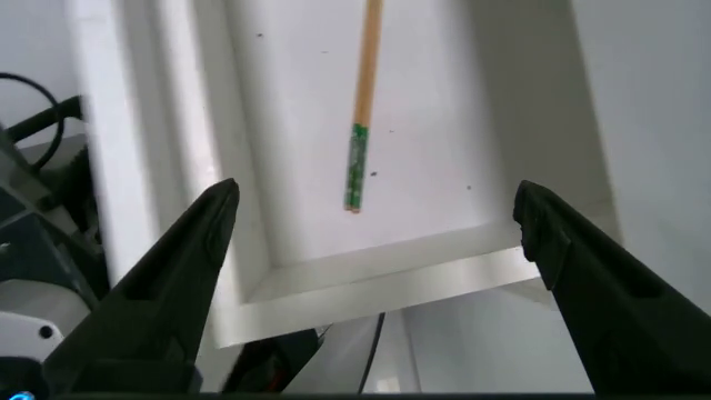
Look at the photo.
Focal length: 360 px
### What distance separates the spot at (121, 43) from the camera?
138 mm.

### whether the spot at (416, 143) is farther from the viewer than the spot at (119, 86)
Yes.

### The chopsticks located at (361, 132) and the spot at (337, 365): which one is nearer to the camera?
The chopsticks located at (361, 132).

